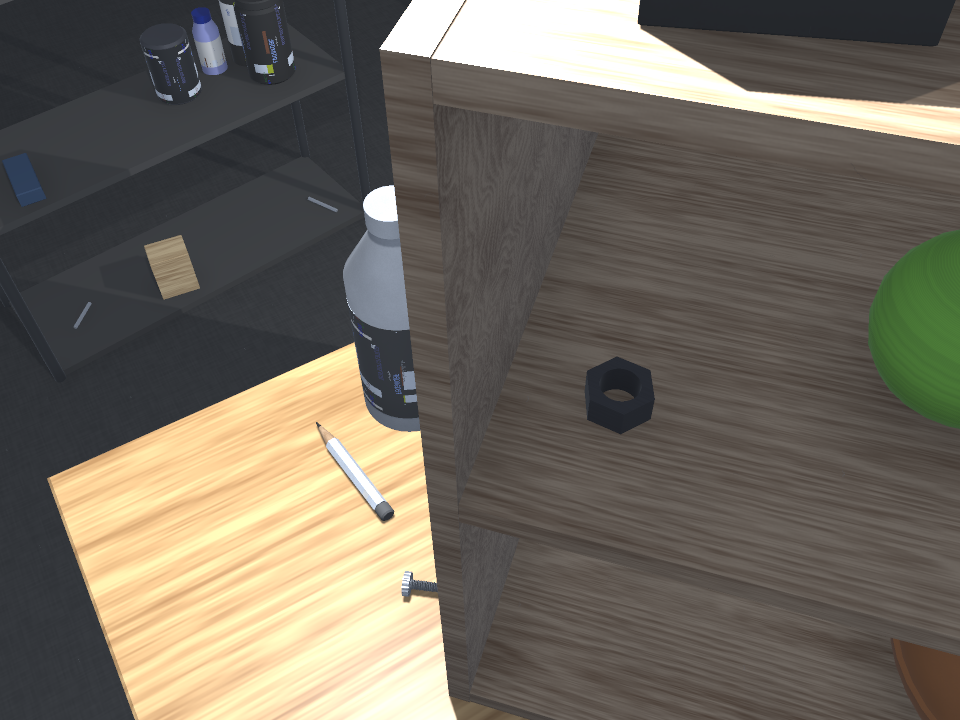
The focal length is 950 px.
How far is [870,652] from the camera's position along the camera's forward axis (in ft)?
1.69

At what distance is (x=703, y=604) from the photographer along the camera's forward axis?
53.5cm

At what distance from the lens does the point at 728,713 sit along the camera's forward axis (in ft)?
1.63

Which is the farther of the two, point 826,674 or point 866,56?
point 826,674

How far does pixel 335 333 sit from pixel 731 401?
1.35m

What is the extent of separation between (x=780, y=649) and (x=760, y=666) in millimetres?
16

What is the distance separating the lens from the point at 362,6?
7.849 ft

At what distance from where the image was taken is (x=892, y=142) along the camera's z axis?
0.632ft

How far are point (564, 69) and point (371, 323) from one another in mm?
357

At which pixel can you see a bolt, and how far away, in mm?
(416, 584), 549 mm

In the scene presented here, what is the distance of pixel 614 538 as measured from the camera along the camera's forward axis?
348 millimetres

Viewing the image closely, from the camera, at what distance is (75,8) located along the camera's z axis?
2.41m

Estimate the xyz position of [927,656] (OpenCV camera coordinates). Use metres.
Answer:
(0.240, 0.159, 0.506)

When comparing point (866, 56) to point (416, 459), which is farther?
point (416, 459)

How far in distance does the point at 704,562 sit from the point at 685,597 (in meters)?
0.21

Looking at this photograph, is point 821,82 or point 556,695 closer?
point 821,82

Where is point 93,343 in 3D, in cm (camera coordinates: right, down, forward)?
(-67.8, -2.9, 165.9)

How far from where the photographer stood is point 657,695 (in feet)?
1.65
